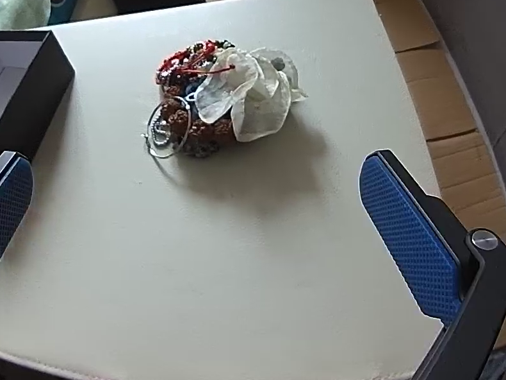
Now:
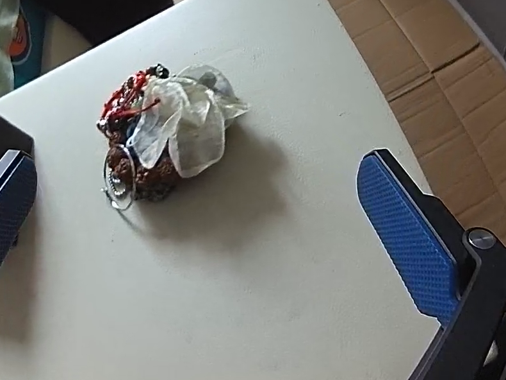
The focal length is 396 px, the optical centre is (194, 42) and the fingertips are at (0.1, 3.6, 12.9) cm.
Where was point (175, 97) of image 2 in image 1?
[251, 67]
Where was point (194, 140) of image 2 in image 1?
[255, 111]
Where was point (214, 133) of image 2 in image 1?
[276, 109]
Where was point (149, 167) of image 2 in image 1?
[208, 122]
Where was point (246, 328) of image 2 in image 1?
[259, 292]
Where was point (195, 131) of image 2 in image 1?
[257, 103]
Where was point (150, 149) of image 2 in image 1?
[211, 107]
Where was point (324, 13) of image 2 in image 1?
[382, 43]
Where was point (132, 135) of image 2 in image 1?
[193, 92]
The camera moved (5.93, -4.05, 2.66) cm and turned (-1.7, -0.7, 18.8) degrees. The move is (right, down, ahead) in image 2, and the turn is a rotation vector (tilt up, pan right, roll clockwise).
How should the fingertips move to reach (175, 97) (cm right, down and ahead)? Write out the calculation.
Match in image 1: (251, 67)
Lens distortion: small
Corrected for the turn = (251, 67) rotated by (1.7, 0.7, -18.8) degrees = (259, 35)
Disparity in x = 259 - 175 = 84 px
Pixels from centre = 259 - 194 = 65 px
Depth = (focal length · move right - pixels from centre · move ahead) / disparity = (396 · 5.93 - 65 · 2.66) / 84 = (2348.28 - 172.9) / 84 = 2175.38 / 84 = 25.9 cm
Right of the camera = (x - centre x) · depth / focal length = (175 - 194) · 25.9 / 396 = -1.2 cm
Down from the camera = (y - centre y) · depth / focal length = (97 - 42) · 25.9 / 396 = 3.6 cm
Offset = (right, down, depth) - fingertips = (-1.2, 3.6, 25.9) - (0.1, 3.6, 12.9) = (-1.3, 0.0, 13.0) cm
Is that point where the fingertips would close? no
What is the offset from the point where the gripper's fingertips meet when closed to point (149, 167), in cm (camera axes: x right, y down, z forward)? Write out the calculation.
Match in image 1: (208, 122)
Lens distortion: small
Corrected for the turn = (208, 122) rotated by (1.7, 0.7, -18.8) degrees = (236, 101)
Disparity in x = 236 - 149 = 87 px
Pixels from centre = 236 - 194 = 42 px
Depth = (focal length · move right - pixels from centre · move ahead) / disparity = (396 · 5.93 - 42 · 2.66) / 87 = (2348.28 - 111.72) / 87 = 2236.56 / 87 = 25.7 cm
Right of the camera ≈ -3.0 cm
Down from the camera ≈ 8.4 cm
Offset = (right, down, depth) - fingertips = (-3.0, 8.4, 25.7) - (0.1, 3.6, 12.9) = (-3.1, 4.8, 12.8) cm
Is that point where the fingertips would close? no
